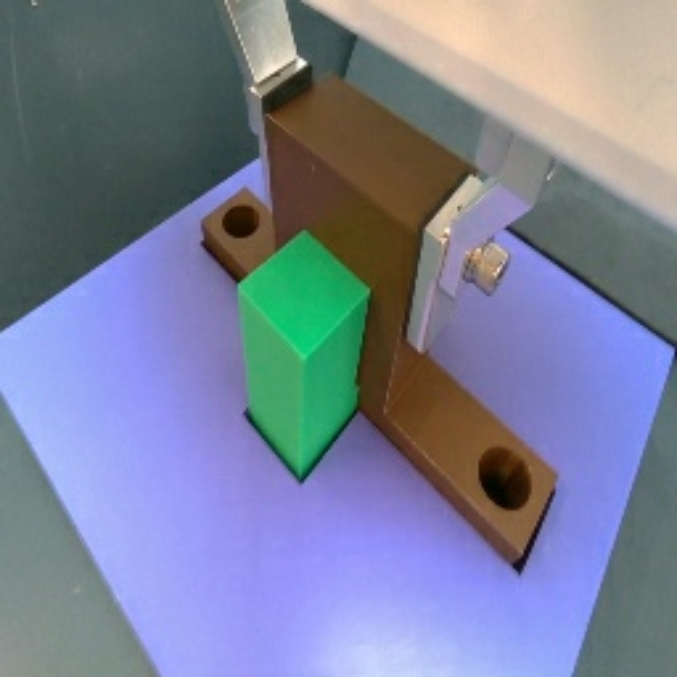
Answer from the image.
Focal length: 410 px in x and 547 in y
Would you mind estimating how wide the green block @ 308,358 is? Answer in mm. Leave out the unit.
40
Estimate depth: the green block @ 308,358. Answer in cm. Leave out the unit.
11.9
